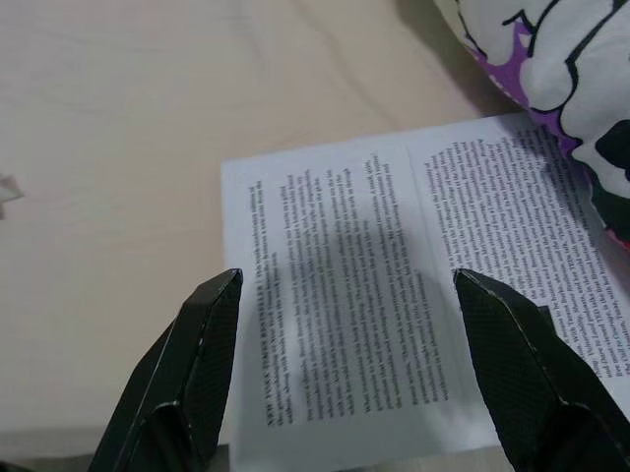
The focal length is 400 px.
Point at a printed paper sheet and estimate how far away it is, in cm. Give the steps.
Position in the image: (394, 315)
Edges: (394, 134), (443, 453)
Apparent span = √((443 - 394)² + (453 - 134)²) = 323 px
Actual span ≈ 13.6 cm
Distance from the camera = focal length × actual span / apparent span = 400 × 13.6 / 323 = 16.8 cm
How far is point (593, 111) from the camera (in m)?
0.148
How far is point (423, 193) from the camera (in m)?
0.177
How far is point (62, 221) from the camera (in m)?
0.202
